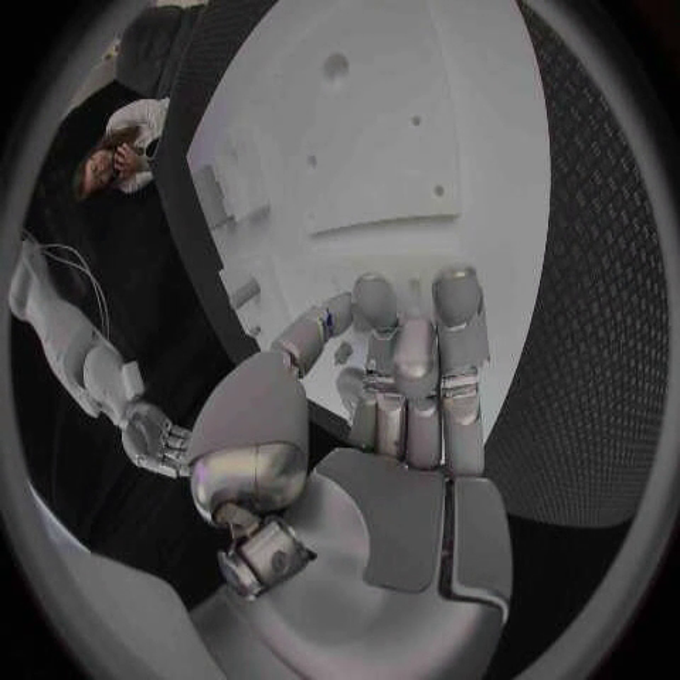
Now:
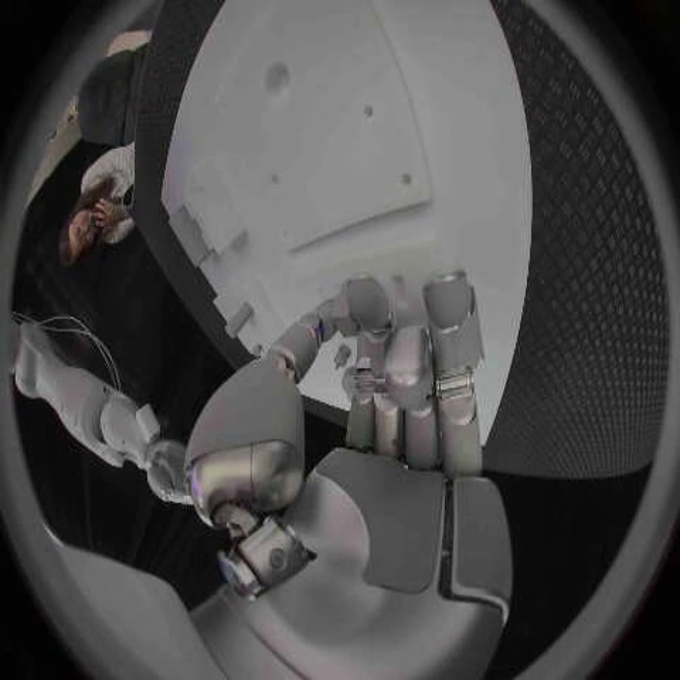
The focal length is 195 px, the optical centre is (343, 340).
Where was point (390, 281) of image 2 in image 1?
[404, 284]
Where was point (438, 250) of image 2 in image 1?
[456, 265]
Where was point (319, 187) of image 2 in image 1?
[353, 178]
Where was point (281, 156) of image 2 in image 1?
[321, 140]
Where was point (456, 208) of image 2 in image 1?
[479, 230]
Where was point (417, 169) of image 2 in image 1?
[450, 183]
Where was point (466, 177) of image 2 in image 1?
[493, 203]
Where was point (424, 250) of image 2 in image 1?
[443, 261]
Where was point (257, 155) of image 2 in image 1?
[297, 133]
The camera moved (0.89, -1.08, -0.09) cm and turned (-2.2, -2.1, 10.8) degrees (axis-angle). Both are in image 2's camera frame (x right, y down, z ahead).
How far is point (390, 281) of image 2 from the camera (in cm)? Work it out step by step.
Same point in image 1: (404, 284)
Lens distortion: too large to triangulate
Depth: about 11.8 cm
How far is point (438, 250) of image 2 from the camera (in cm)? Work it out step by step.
Same point in image 1: (456, 265)
Lens distortion: too large to triangulate
Depth: about 9.7 cm
